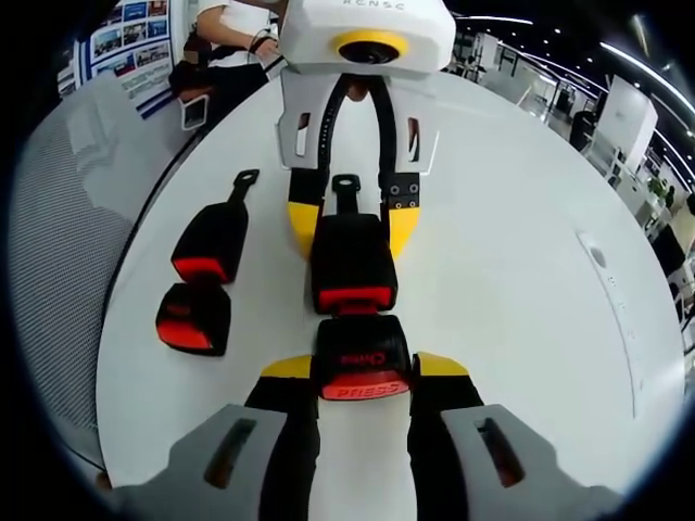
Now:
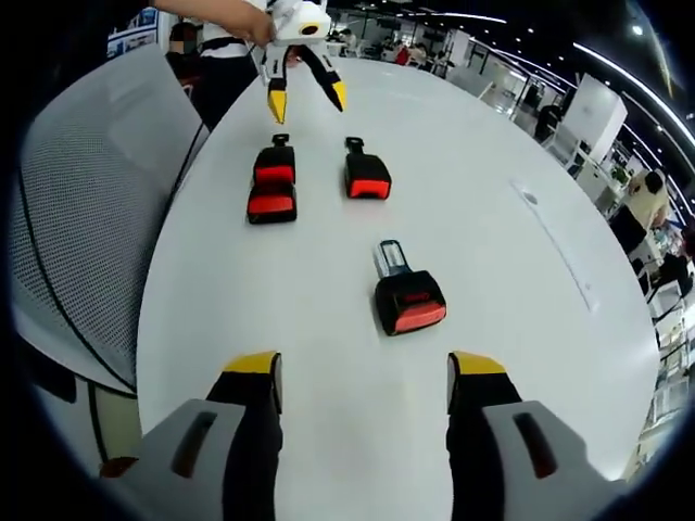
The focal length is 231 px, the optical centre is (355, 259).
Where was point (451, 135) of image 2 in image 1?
[498, 155]
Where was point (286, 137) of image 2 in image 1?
[254, 175]
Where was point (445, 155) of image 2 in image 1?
[495, 191]
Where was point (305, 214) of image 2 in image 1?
[243, 336]
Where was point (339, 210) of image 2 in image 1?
[297, 331]
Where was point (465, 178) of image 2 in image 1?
[523, 234]
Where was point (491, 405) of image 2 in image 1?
on the gripper
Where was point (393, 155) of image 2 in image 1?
hidden
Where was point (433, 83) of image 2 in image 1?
[468, 86]
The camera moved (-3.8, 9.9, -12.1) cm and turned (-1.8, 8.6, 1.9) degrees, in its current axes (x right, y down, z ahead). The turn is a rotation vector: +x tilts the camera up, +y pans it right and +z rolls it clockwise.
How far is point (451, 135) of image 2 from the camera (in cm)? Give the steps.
Same point in image 1: (498, 155)
Lens distortion: too large to triangulate
Depth ≈ 45.9 cm
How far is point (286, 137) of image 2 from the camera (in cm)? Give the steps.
Same point in image 1: (254, 175)
Lens distortion: too large to triangulate
Depth ≈ 33.4 cm
